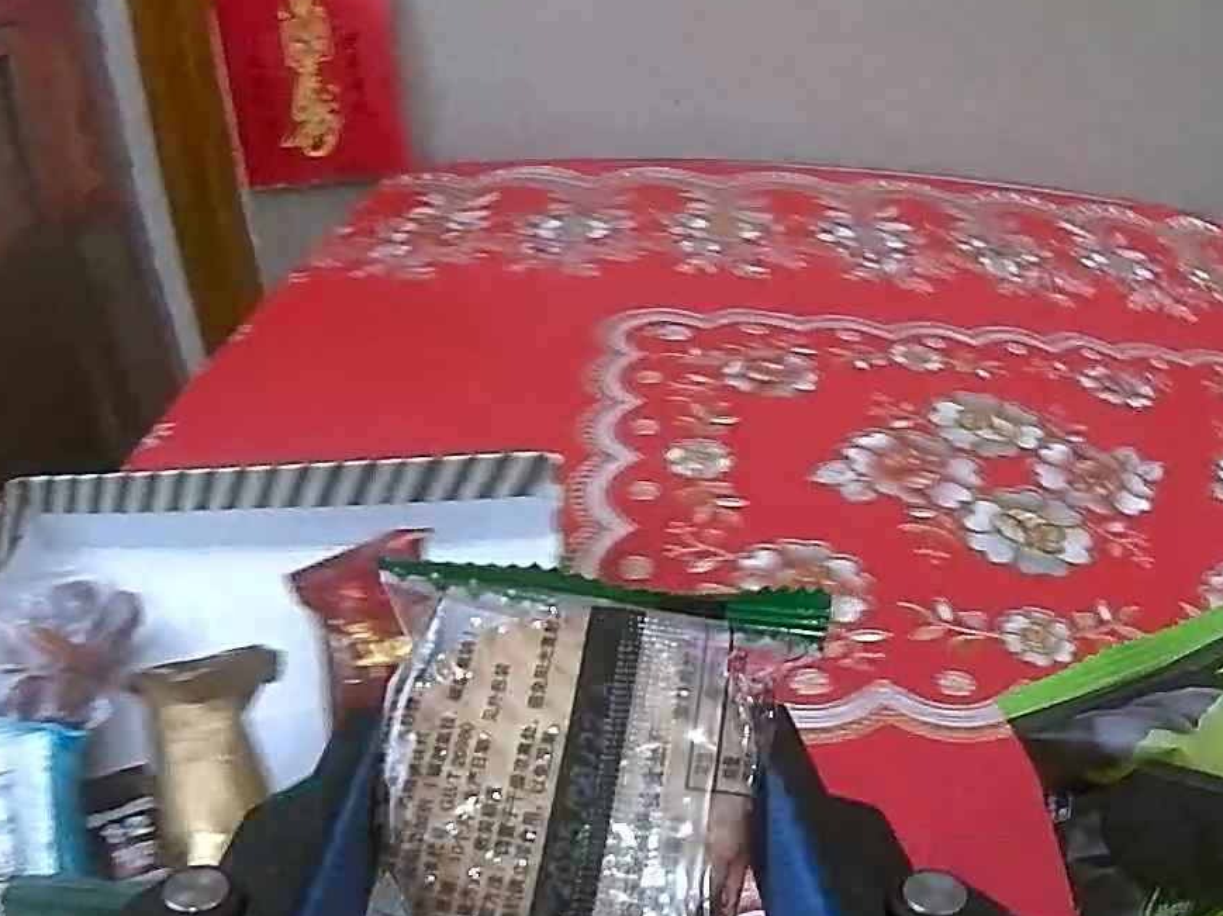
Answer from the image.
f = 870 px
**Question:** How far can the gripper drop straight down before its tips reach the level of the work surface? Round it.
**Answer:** 10 centimetres

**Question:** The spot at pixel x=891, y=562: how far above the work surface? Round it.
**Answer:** 0 centimetres

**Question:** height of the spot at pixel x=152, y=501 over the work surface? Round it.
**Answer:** 3 centimetres

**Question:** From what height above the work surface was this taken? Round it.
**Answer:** 21 centimetres

